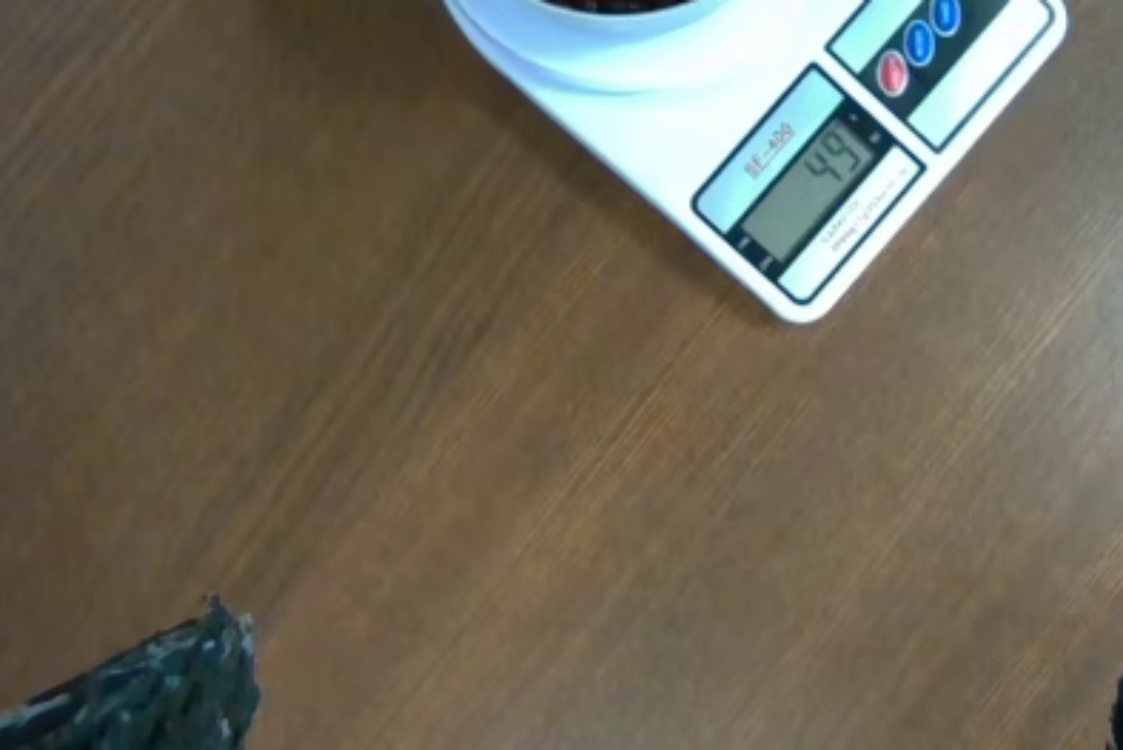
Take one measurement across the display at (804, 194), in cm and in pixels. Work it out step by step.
True span ≈ 5.1 cm
Edge pixels: (762, 243), (856, 136)
Span in pixels = √((856 - 762)² + (243 - 136)²) = 142 px
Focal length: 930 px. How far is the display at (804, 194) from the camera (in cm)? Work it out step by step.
Depth = focal length · true span / span in pixels = 930 · 5.1 / 142 = 33.4 cm
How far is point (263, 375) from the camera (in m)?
0.347
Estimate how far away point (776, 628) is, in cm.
34.0
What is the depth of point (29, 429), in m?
0.347
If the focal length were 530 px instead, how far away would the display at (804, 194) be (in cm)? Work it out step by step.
Depth = focal length · true span / span in pixels = 530 · 5.1 / 142 = 19.0 cm
